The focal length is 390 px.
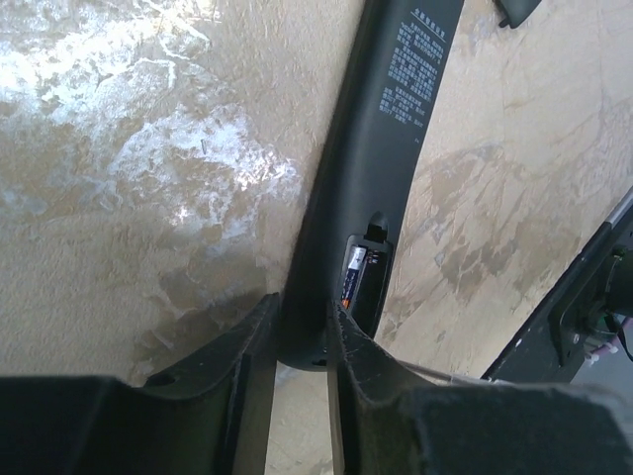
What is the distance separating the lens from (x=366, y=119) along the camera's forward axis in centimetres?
15.0

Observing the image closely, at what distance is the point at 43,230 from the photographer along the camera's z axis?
4.26 inches

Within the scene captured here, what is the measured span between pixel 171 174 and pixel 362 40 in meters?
0.09

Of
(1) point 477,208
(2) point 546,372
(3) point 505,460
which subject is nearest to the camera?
(3) point 505,460

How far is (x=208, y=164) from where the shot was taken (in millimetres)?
132

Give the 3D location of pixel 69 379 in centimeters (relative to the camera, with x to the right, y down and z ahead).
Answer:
(-2.2, 1.2, 3.3)

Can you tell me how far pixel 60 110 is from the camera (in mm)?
105

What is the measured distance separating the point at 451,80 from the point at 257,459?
7.49 inches

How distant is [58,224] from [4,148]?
0.02m

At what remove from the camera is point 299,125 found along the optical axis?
150mm

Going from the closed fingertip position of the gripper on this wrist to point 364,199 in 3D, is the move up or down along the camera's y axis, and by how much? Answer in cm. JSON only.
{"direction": "up", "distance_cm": 4.1}

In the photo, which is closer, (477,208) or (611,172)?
(477,208)

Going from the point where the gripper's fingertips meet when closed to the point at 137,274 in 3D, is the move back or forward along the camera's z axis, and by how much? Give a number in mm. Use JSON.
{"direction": "back", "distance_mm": 22}

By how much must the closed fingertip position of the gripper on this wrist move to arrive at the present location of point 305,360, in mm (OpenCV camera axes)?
(1, 25, 12)

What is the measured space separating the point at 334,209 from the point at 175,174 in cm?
6.0

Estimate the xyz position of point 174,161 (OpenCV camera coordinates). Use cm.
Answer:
(-4.9, -2.6, 12.6)

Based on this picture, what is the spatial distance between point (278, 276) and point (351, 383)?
0.09 meters

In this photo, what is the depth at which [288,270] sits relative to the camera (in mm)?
162

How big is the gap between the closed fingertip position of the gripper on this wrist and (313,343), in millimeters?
21

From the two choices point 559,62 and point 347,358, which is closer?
point 347,358

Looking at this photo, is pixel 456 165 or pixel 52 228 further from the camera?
pixel 456 165

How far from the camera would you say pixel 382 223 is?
6.47 inches

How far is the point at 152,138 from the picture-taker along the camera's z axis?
120mm

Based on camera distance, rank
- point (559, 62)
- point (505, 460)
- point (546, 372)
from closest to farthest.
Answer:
1. point (505, 460)
2. point (559, 62)
3. point (546, 372)

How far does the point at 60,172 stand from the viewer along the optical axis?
4.24 inches

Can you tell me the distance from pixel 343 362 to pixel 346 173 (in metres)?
0.09

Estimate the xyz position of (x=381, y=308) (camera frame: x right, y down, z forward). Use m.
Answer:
(0.027, 0.031, 0.176)
